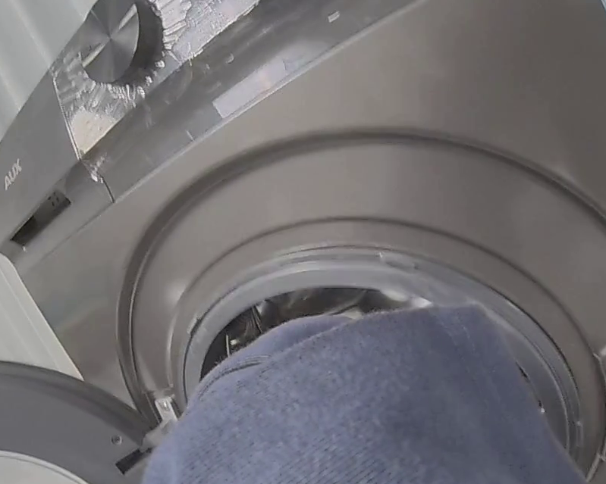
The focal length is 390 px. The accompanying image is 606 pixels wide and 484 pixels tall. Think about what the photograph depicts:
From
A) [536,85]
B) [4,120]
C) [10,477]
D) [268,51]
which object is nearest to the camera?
[536,85]

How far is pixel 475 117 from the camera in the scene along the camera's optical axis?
184mm

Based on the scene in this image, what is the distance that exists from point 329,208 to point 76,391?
0.283 m

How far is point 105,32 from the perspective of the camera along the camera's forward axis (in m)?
0.206

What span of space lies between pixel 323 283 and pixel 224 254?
75mm

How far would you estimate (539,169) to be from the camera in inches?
7.24

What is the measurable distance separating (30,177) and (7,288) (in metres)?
1.270

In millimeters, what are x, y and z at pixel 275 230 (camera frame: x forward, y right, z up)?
(252, -17, 7)

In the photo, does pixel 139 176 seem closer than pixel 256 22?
No

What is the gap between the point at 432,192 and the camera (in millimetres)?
210

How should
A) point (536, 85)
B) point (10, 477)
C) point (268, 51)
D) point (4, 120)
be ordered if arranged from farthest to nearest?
point (4, 120)
point (10, 477)
point (268, 51)
point (536, 85)

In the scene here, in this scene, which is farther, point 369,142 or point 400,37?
point 369,142

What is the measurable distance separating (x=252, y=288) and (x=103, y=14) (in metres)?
0.202

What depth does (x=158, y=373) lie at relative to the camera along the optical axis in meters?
0.347

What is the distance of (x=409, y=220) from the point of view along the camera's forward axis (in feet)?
0.727

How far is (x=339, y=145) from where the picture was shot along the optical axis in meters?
0.214

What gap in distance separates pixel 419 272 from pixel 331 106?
0.101 meters

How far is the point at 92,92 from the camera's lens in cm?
23.7

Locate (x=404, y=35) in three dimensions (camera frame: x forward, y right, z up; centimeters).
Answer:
(17.8, 5.0, 9.6)

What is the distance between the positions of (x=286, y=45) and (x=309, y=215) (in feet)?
0.316

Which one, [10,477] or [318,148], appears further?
[10,477]

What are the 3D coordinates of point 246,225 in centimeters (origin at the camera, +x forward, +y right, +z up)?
(25.6, -3.6, 1.1)

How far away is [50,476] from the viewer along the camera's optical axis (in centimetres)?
27.6
